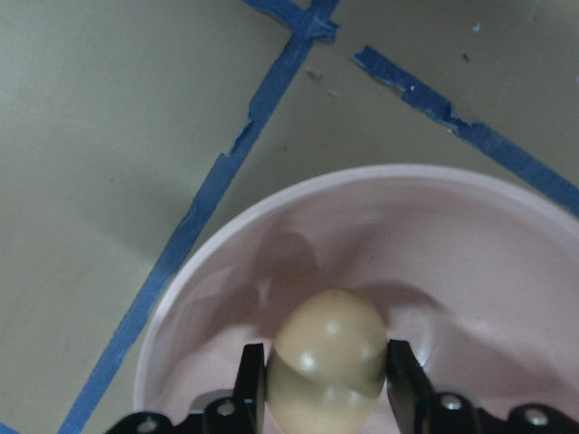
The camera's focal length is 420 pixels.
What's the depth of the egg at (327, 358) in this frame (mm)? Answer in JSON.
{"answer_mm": 146}
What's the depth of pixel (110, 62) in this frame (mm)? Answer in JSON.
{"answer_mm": 173}
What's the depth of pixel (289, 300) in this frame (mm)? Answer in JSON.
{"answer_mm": 178}
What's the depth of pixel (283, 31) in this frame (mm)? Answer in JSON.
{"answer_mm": 168}
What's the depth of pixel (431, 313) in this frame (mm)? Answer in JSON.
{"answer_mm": 176}
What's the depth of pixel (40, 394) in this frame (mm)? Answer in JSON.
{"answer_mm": 199}
